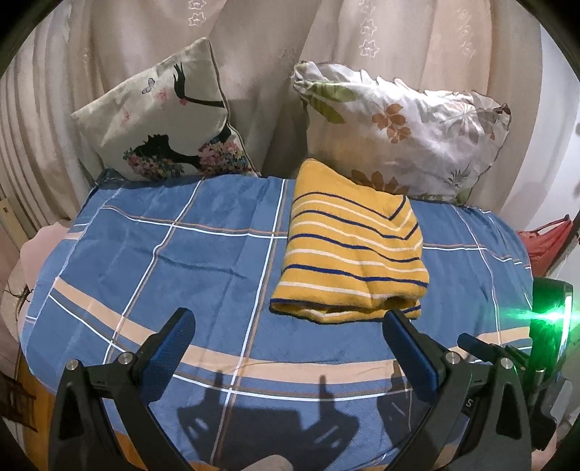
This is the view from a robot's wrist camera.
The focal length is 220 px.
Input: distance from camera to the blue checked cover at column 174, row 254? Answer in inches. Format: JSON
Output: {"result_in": 12.5}
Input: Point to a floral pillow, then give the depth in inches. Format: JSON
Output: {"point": [399, 127], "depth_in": 13.0}
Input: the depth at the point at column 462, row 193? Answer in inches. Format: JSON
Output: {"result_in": 17.9}
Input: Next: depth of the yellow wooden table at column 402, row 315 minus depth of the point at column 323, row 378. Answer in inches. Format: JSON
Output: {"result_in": null}
